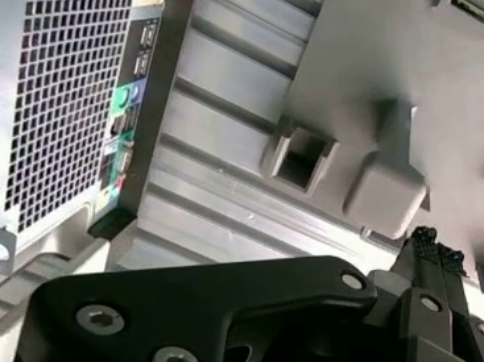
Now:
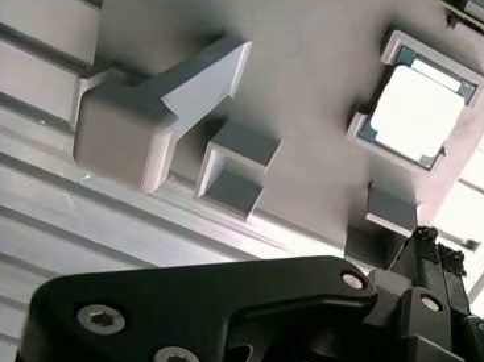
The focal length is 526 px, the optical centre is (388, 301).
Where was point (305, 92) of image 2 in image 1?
[457, 149]
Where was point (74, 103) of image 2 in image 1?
[252, 155]
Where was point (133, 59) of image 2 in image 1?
[313, 120]
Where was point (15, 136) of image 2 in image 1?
[195, 182]
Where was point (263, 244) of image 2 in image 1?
hidden
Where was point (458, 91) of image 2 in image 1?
out of view
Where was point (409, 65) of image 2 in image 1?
out of view
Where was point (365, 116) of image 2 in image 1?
out of view
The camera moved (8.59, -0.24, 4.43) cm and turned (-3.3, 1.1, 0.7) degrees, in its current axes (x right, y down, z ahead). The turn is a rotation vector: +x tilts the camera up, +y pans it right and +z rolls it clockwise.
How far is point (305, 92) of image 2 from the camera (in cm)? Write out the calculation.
In image 1: (457, 149)
Lens distortion: small
Without the rotation = (457, 149) rotated by (3.3, -1.1, -0.7) degrees = (446, 115)
Disparity in x = 446 - 305 = 141 px
Pixels from centre = 446 - 388 = 58 px
Depth = (focal length × move right - pixels from centre × move ahead) / disparity = (526 × 8.59 - 58 × 4.43) / 141 = (4518.34 - 256.94) / 141 = 4261.4 / 141 = 30.2 cm
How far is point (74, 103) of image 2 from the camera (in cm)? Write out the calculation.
In image 1: (252, 155)
Lens distortion: small
Without the rotation = (252, 155) rotated by (3.3, -1.1, -0.7) degrees = (237, 123)
Disparity in x = 237 - 74 = 163 px
Pixels from centre = 237 - 388 = -151 px
Depth = (focal length × move right - pixels from centre × move ahead) / disparity = (526 × 8.59 - (-151) × 4.43) / 163 = (4518.34 - (-668.93)) / 163 = 5187.27 / 163 = 31.8 cm
